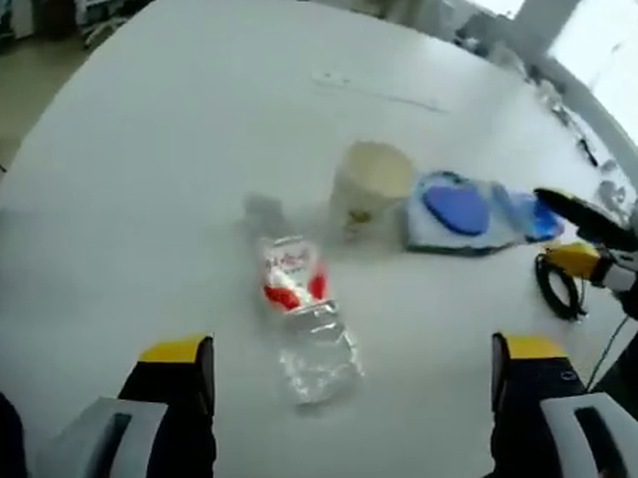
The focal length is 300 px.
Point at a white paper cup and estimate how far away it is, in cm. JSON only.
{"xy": [375, 174], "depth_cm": 25.0}
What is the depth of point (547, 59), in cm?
199.8
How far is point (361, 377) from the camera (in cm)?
21.9
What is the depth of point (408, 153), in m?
0.424
